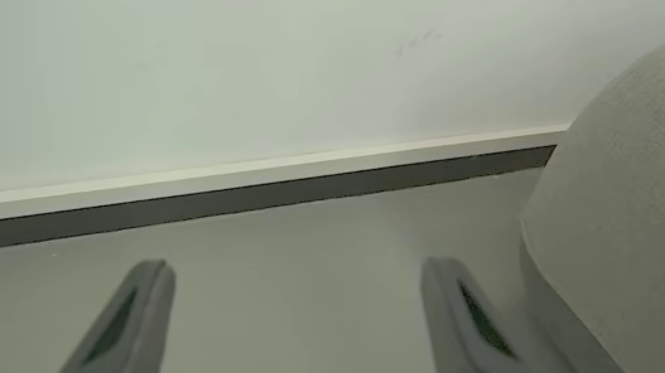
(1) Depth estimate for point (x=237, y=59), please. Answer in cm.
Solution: About 59.9 centimetres
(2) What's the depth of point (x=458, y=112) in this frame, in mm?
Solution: About 772 millimetres
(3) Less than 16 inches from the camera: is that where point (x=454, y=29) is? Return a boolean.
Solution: False
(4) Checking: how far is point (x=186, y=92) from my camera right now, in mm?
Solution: About 597 millimetres
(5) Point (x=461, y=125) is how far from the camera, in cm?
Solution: About 78.9 centimetres
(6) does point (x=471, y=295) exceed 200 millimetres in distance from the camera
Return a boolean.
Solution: False
